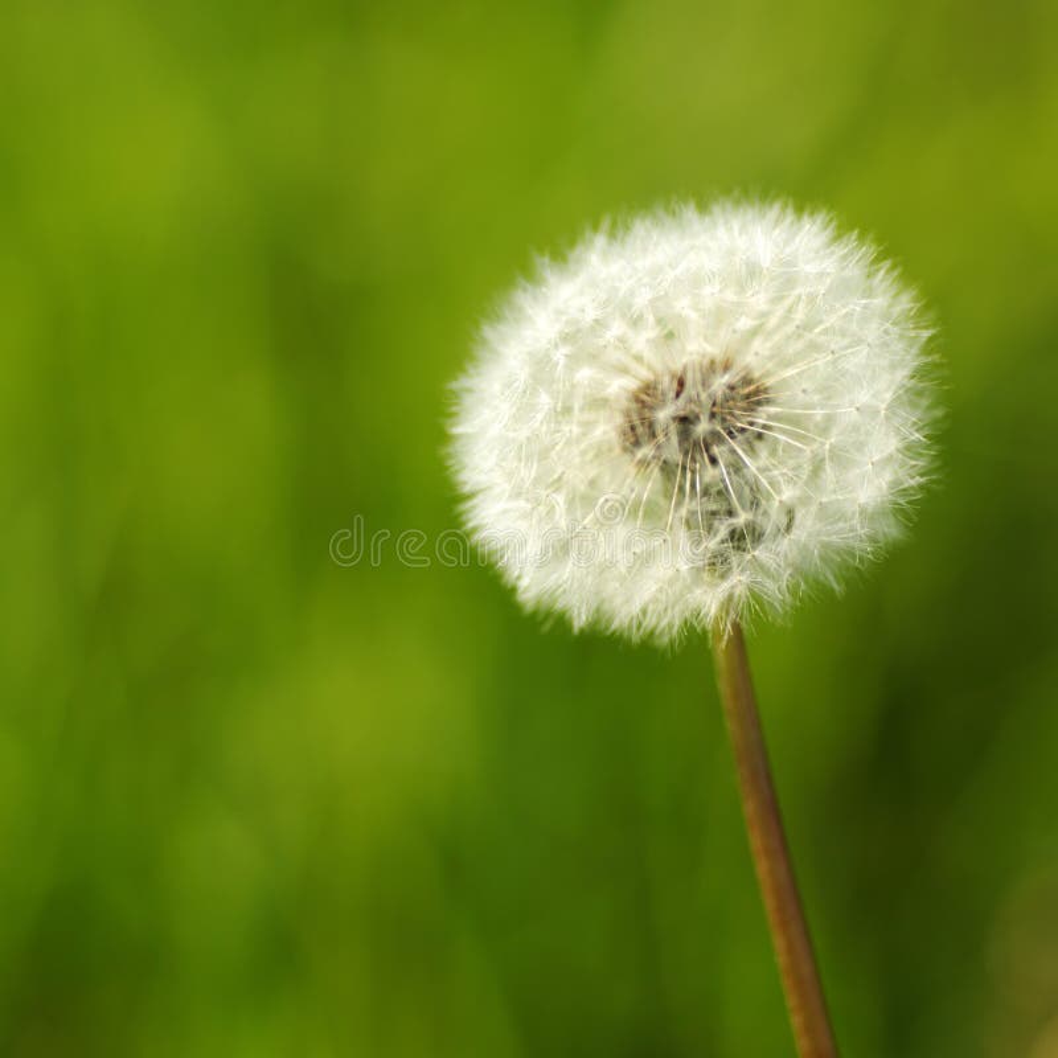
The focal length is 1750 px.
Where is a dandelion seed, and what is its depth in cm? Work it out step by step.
Pixel: (694, 418)
Endpoints: (468, 509), (921, 327)
Apparent size = sqrt((921 - 468)^2 + (509 - 327)^2) = 488 px
True size ≈ 4.4 cm
Depth = focal length * true size / apparent size = 1750 * 4.4 / 488 = 15.8 cm
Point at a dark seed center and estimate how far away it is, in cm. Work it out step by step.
Pixel: (693, 414)
Endpoints: (622, 438), (766, 390)
Apparent size = sqrt((766 - 622)^2 + (438 - 390)^2) = 152 px
True size ≈ 1.4 cm
Depth = focal length * true size / apparent size = 1750 * 1.4 / 152 = 16.1 cm
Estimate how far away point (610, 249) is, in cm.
16.9
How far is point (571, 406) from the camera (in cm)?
16.1
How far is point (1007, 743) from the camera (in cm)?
20.1
